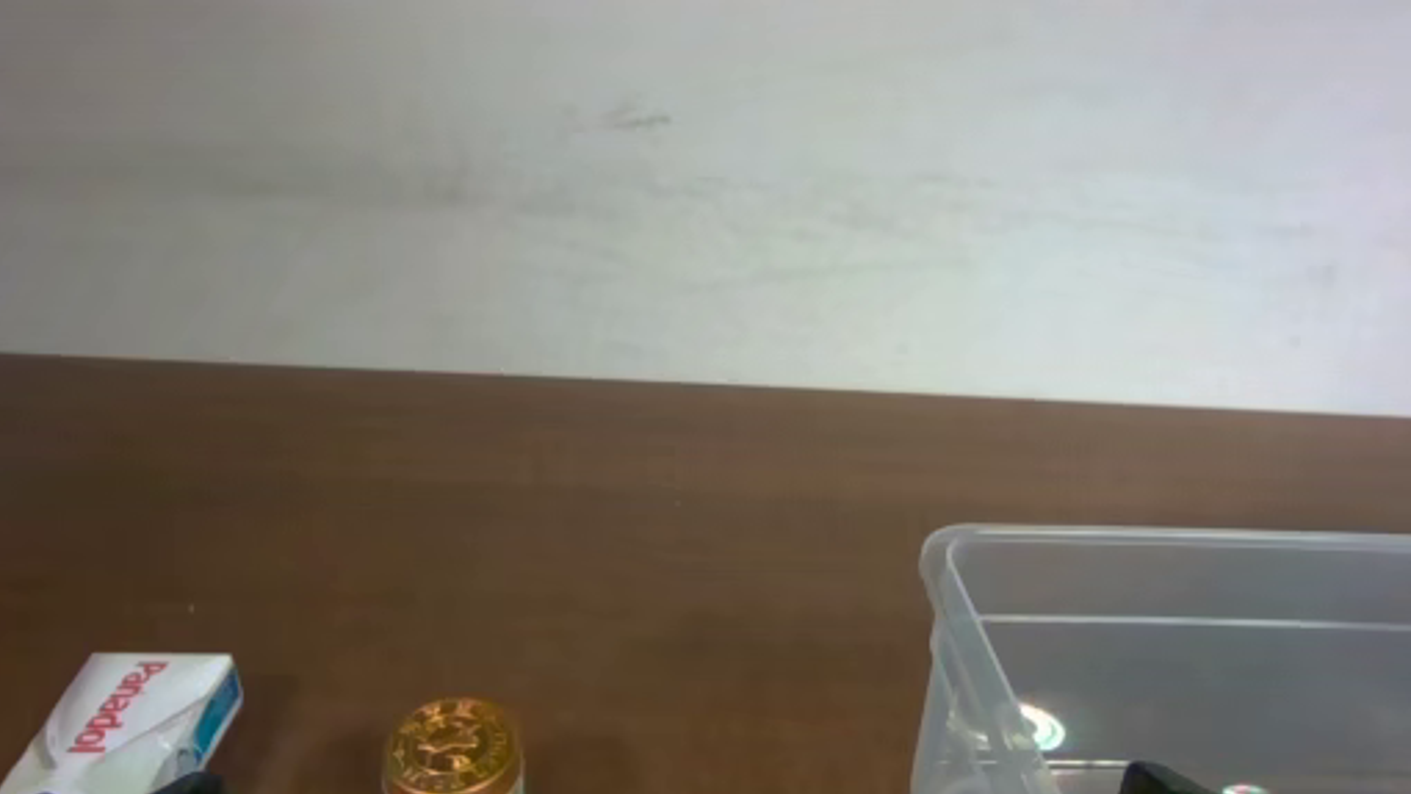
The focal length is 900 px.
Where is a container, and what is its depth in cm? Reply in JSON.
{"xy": [1329, 668], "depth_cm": 30.8}
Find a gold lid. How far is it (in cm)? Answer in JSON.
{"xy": [455, 737], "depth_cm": 26.3}
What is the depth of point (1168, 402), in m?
0.635
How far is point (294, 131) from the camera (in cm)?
55.8
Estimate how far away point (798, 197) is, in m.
0.571
